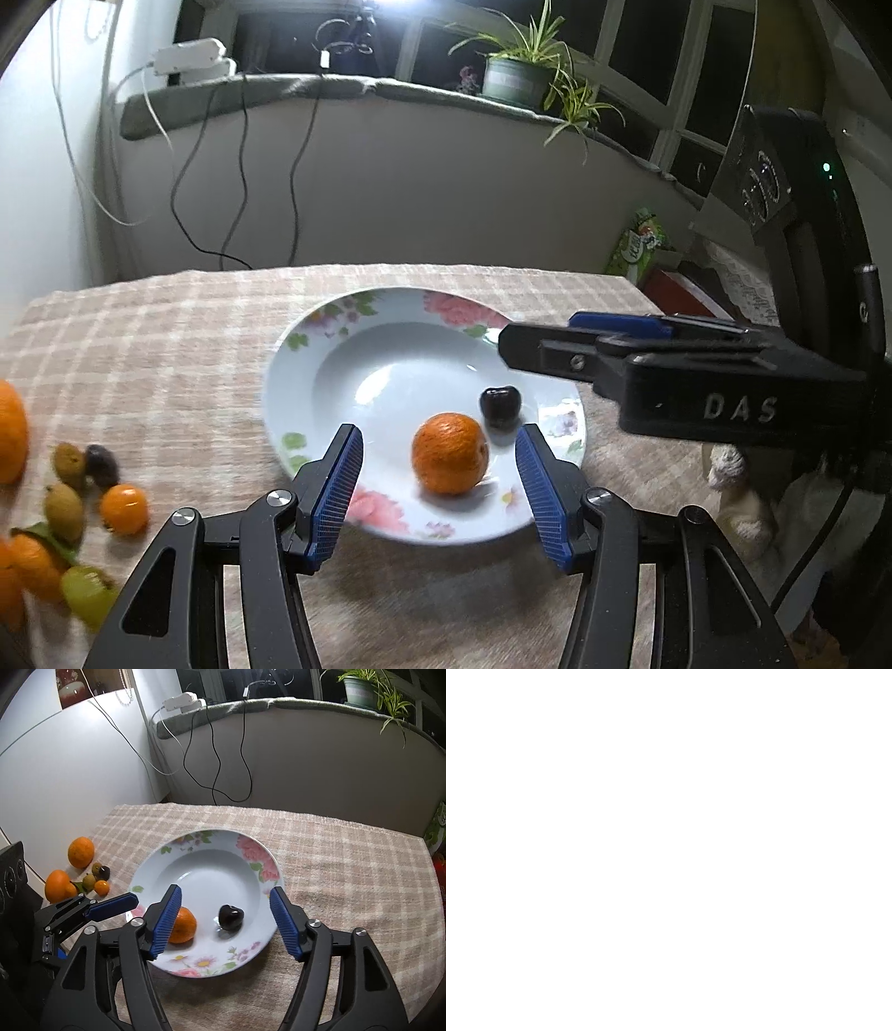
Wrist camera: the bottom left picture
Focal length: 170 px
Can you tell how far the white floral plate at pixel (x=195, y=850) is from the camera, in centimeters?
22.4
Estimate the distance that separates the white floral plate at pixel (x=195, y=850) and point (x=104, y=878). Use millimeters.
184
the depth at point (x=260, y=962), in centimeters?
13.1
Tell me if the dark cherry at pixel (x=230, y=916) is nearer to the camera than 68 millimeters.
No
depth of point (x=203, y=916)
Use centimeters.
17.5
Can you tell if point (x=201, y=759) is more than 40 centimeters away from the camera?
Yes
